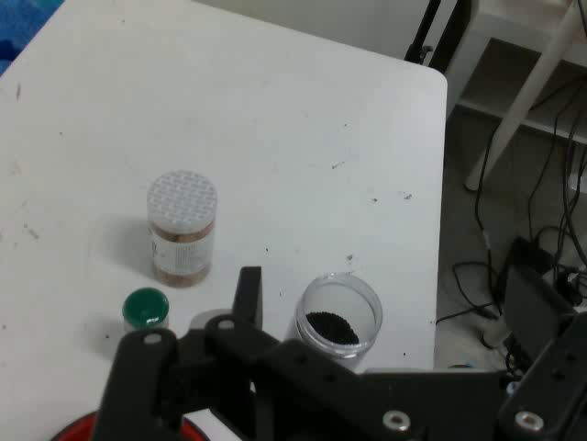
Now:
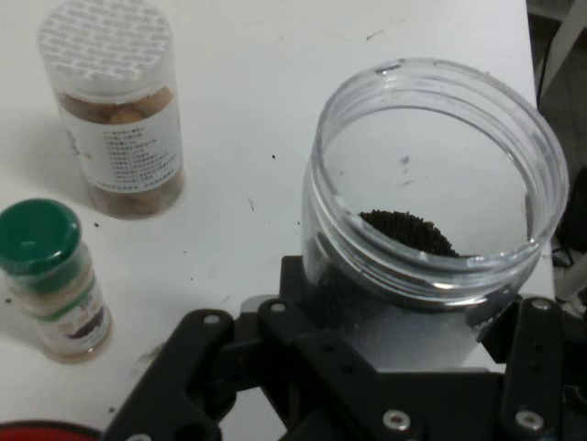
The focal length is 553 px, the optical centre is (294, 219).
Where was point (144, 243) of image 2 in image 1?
[186, 304]
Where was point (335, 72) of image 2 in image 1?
[309, 191]
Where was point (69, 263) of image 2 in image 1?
[162, 322]
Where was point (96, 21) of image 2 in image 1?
[177, 187]
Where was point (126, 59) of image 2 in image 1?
[193, 211]
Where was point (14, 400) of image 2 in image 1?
hidden
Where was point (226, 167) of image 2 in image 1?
[236, 256]
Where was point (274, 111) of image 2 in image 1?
[269, 218]
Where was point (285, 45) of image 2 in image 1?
[278, 171]
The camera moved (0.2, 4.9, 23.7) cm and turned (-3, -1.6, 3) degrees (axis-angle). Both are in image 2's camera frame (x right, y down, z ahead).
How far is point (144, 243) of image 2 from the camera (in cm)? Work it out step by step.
Match in image 1: (186, 304)
Lens distortion: small
Without the rotation = (186, 304) rotated by (3, 1.6, -3) degrees = (206, 279)
Shift in x = 206 - 144 = 62 px
Pixels from centre = 206 - 294 = -88 px
Depth = (focal length · move right - pixels from centre · move ahead) / shift = (553 · 0.2 - (-88) · 23.7) / 62 = (110.6 - (-2085.6)) / 62 = 2196.2 / 62 = 35.4 cm
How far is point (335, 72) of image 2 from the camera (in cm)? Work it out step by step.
Match in image 1: (309, 191)
Lens distortion: small
Without the rotation = (309, 191) rotated by (3, 1.6, -3) degrees = (322, 161)
Shift in y = 161 - 72 = 89 px
Pixels from centre = 161 - 219 = -58 px
Depth = (focal length · move down - pixels from centre · move ahead) / shift = (553 · 4.9 - (-58) · 23.7) / 89 = (2709.7 - (-1374.6)) / 89 = 4084.3 / 89 = 45.9 cm
